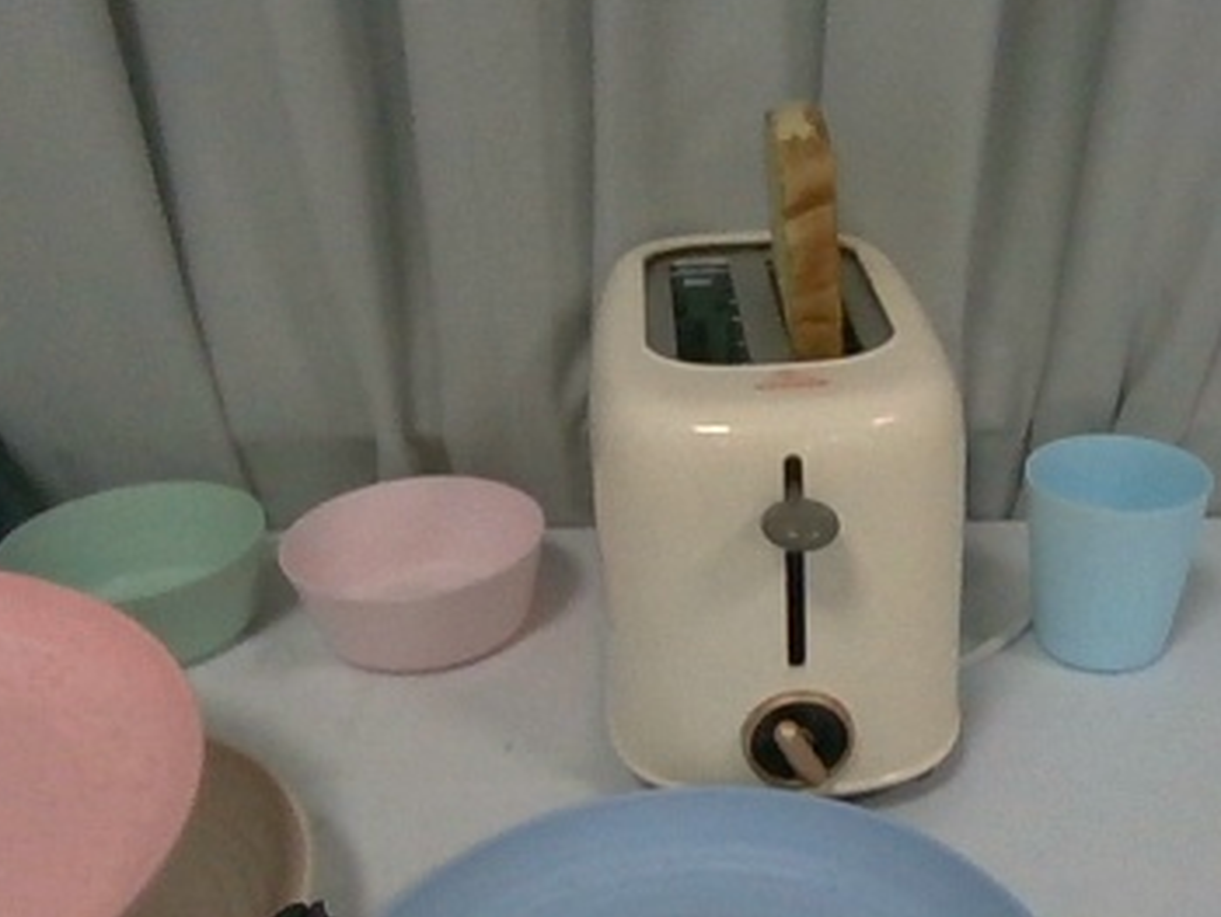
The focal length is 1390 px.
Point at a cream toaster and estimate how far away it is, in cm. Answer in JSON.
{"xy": [776, 489], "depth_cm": 44.9}
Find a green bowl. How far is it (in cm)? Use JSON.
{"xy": [193, 594], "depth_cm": 60.9}
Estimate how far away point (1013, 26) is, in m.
0.57
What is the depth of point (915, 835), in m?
0.47
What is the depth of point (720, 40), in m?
0.57
